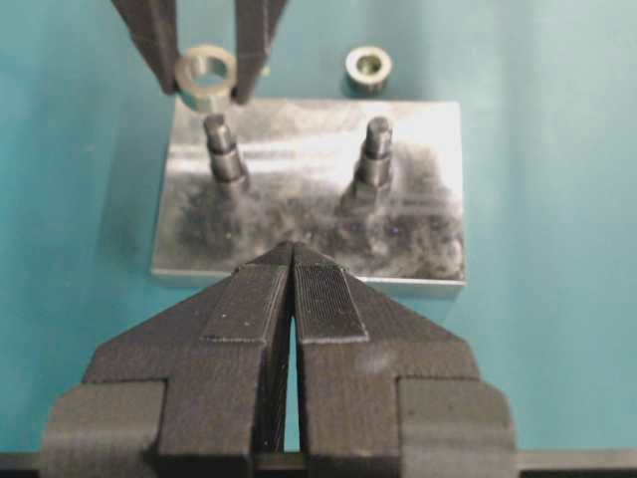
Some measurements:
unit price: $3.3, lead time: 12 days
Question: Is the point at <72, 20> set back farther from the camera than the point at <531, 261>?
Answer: yes

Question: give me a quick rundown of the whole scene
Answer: A silver metal plate with two upright pegs sits on a teal surface. Dark gripper fingers come in from the bottom edge, and another dark pair at the top left holds a pale ring above one peg. A second ring lies on the surface behind the plate.

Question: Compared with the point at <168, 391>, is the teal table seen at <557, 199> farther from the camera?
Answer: yes

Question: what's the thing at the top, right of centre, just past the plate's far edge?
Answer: It's a small ring-shaped part with a hole through the middle.

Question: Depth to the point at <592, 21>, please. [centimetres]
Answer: approximately 37.4 cm

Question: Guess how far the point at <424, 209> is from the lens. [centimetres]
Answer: approximately 30.5 cm

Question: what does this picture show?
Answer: It shows a pale ring being held over a peg on a metal plate, with a second gripper's dark fingers in the foreground.

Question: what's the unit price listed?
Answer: $3.3

